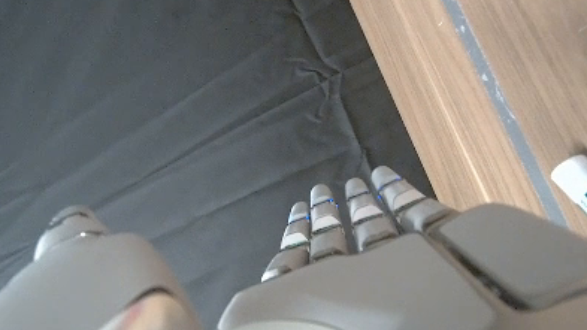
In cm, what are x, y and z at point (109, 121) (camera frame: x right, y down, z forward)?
(-34.1, -7.3, 60.1)

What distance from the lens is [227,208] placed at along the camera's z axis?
54.1 cm

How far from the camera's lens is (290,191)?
1.721 feet

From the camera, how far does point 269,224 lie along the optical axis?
20.70 inches

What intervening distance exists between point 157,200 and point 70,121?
9.37 inches

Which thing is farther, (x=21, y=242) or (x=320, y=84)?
(x=21, y=242)

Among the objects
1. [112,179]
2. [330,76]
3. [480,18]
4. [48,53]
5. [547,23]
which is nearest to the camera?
[547,23]

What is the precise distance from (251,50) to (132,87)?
9.20 inches

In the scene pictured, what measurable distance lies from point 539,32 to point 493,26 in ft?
0.12

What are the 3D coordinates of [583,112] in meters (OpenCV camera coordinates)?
(0.147, -0.024, 0.177)

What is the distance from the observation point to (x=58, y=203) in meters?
0.60

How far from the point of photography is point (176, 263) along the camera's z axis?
1.795ft

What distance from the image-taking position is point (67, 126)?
2.027 feet

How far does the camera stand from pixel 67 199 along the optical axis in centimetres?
59.8

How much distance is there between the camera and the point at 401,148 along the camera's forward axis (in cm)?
50.2

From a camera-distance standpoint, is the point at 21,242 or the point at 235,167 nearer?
the point at 235,167

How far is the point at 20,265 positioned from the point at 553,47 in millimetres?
808

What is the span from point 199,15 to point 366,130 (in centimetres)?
35.1

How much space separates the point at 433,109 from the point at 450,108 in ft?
0.13

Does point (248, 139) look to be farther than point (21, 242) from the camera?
No

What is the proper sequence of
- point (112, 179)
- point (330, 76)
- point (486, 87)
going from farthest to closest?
point (112, 179), point (330, 76), point (486, 87)

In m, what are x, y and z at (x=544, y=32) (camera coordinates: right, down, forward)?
(0.130, -0.063, 0.181)

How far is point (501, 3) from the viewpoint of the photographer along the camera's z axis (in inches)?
8.04
